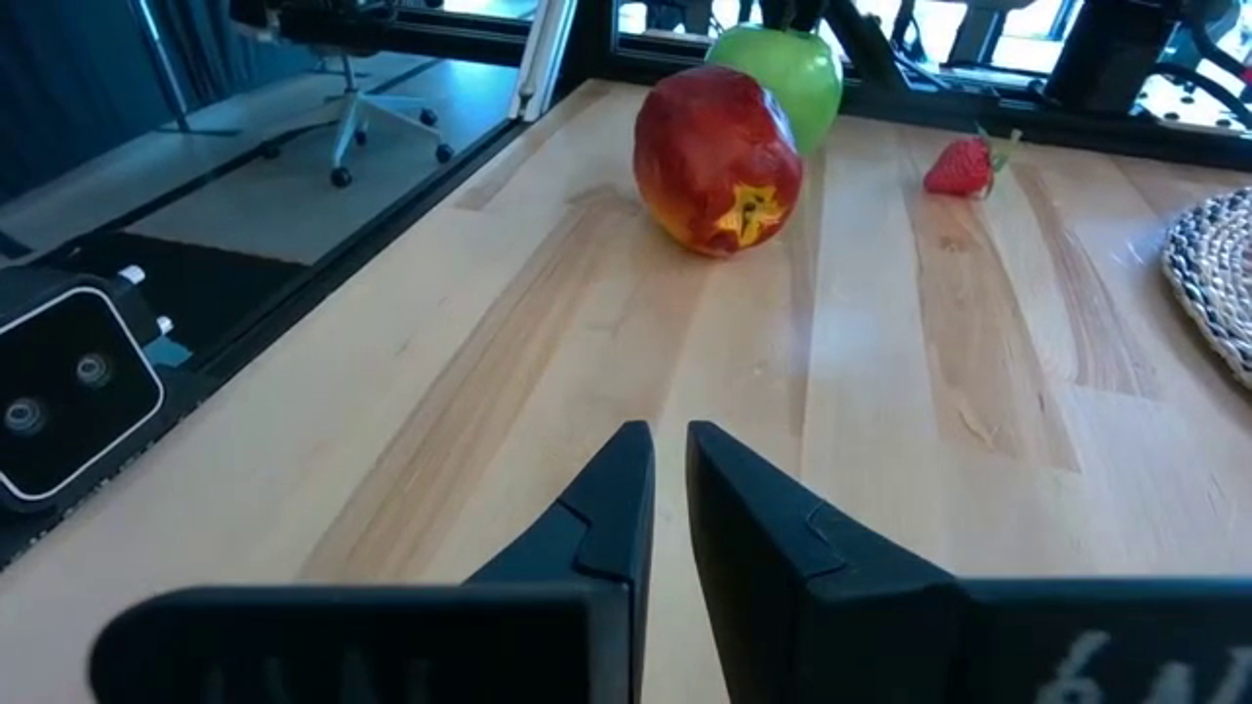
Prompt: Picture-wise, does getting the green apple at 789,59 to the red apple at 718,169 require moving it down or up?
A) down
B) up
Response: A

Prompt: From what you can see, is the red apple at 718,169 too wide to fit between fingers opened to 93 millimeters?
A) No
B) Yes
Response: A

